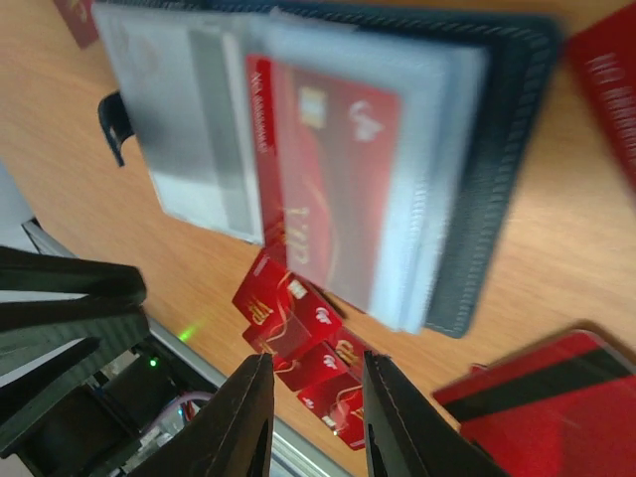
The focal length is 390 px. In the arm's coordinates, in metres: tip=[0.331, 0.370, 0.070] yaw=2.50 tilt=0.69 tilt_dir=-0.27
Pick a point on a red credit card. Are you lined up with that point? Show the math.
Red credit card: pixel (601, 54)
Where the gripper would land, going straight down: (406, 271)
Gap right in the picture ≈ 0.026 m
Gap up in the picture ≈ 0.066 m
Picture right, in the arm's axes = (cos(yaw), sin(yaw)) = (cos(2.50), sin(2.50)) = (-0.801, 0.598)
Picture up, in the arm's axes = (-sin(yaw), cos(yaw)) = (-0.598, -0.801)
Move = gap right × picture right + gap up × picture up = 0.026 × (-0.801, 0.598) + 0.066 × (-0.598, -0.801) = (-0.060, -0.037) m
Goal = tip + move = (0.331, 0.370) + (-0.060, -0.037) = (0.271, 0.333) m
Length of the move = √((-0.060)² + (-0.037)²) = 0.070 m
Lined up (within 0.02 m)? 0.070 ≥ 0.02, so no
